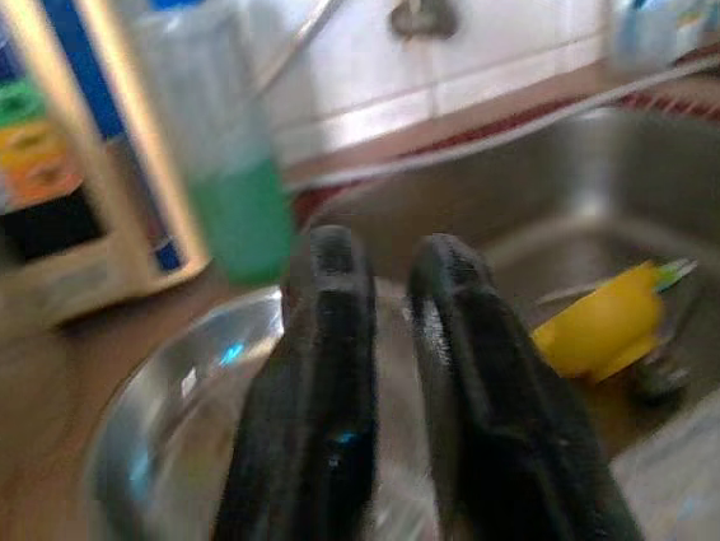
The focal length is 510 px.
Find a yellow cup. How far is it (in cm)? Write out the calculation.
Pixel: (603, 331)
Edges: (588, 295), (631, 363)
Apparent span = √((631 − 588)² + (363 − 295)²) = 80 px
Physical span ≈ 6.4 cm
Depth = focal length × physical span ÷ apparent span = 510 × 6.4 ÷ 80 = 40.8 cm
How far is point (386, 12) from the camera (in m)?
0.52
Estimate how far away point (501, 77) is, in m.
0.61
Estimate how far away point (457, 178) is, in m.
0.51
